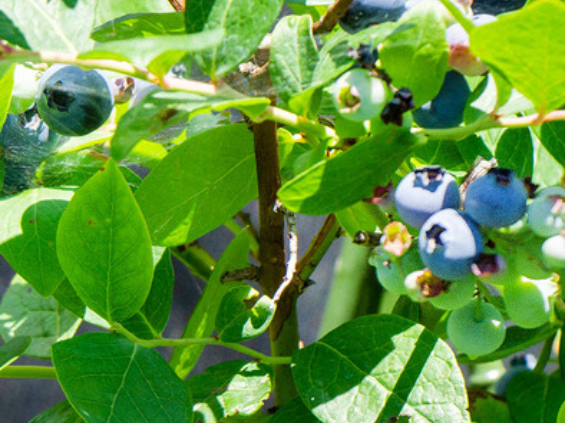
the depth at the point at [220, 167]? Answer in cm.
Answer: 31.8
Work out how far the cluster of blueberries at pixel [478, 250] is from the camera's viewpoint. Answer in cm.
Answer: 29.4
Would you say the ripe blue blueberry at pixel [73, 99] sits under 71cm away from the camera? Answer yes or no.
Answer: yes
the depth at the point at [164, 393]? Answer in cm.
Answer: 31.7
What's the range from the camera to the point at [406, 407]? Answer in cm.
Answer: 30.4
